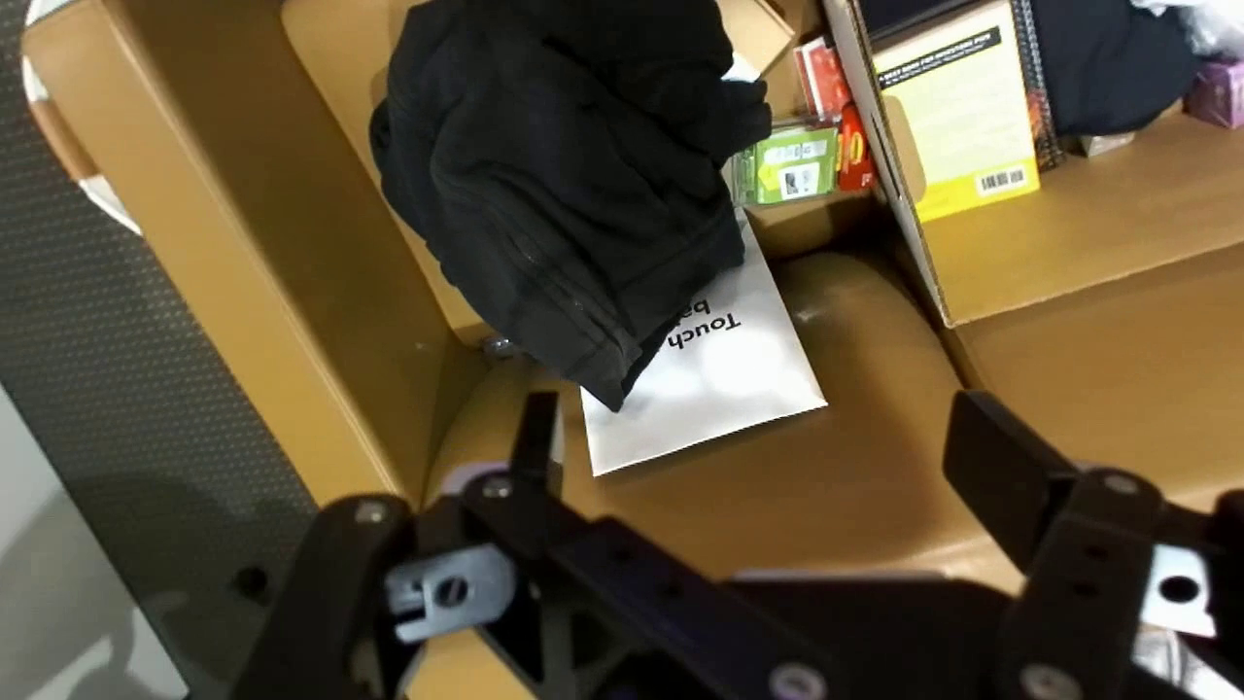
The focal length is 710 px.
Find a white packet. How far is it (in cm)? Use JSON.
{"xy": [709, 389], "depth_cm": 69.6}
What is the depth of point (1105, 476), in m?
0.121
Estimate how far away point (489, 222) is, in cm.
65.1
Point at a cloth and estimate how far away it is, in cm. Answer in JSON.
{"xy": [573, 175], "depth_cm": 63.9}
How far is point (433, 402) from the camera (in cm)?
84.8
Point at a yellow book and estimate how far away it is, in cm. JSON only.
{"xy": [962, 117], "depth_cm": 72.3}
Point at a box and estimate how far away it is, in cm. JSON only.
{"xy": [1118, 224], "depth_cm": 67.2}
